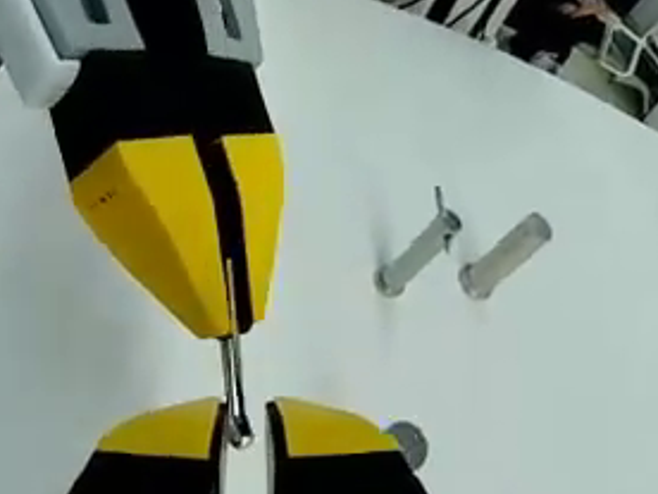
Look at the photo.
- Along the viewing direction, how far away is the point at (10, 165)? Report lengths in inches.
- 8.7 in
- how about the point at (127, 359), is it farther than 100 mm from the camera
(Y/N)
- Y
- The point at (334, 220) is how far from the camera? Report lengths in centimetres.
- 29.4 cm
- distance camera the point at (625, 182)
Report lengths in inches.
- 20.3 in
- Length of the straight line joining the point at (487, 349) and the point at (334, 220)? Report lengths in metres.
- 0.121 m
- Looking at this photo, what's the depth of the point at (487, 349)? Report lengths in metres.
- 0.291 m
